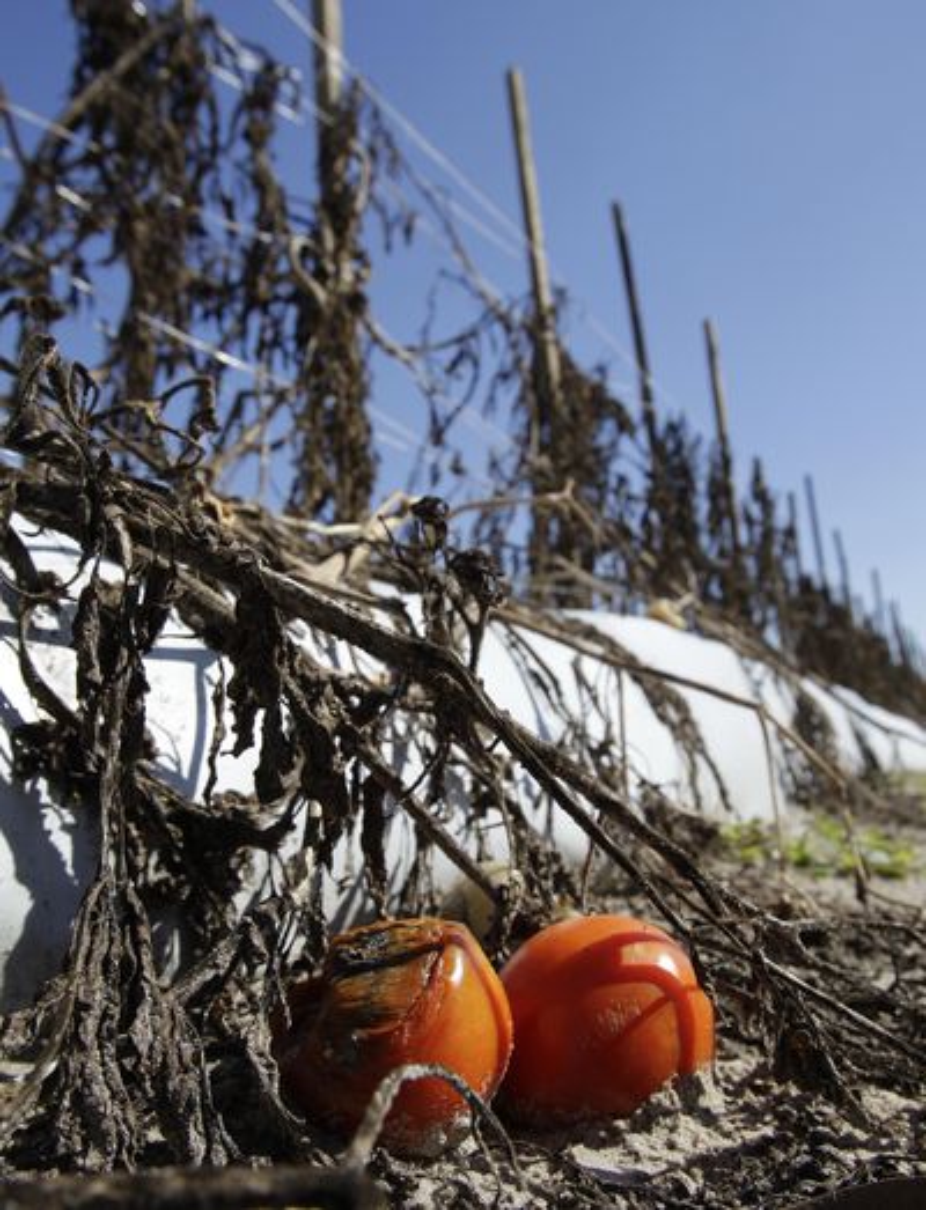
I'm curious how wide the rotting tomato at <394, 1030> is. 70mm.
